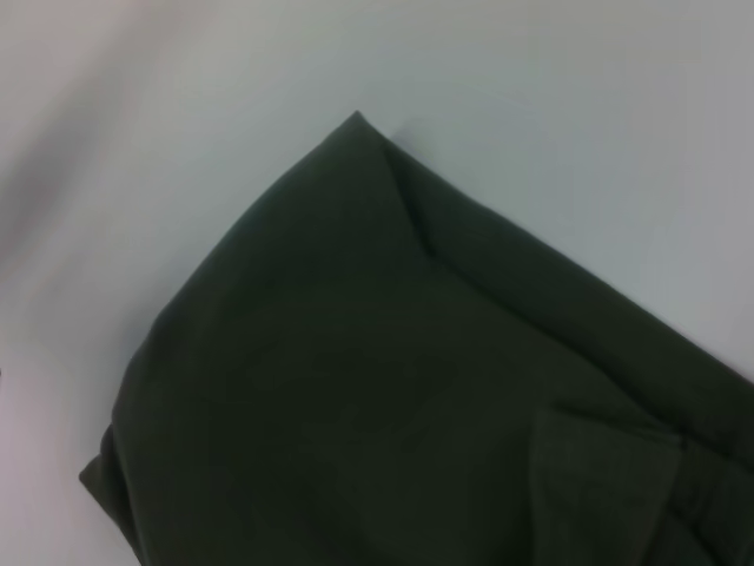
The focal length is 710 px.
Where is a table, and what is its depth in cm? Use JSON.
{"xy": [566, 129], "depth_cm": 34.4}
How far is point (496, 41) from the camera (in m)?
0.373
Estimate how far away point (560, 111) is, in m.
0.348
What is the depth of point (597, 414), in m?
0.292
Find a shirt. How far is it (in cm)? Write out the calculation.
Pixel: (401, 389)
Endpoints: (146, 339), (687, 339)
Size in the image = 687 - 146 = 541 px
Real size ~ 24.9 cm
Depth = focal length * real size / size in the image = 710 * 24.9 / 541 = 32.7 cm
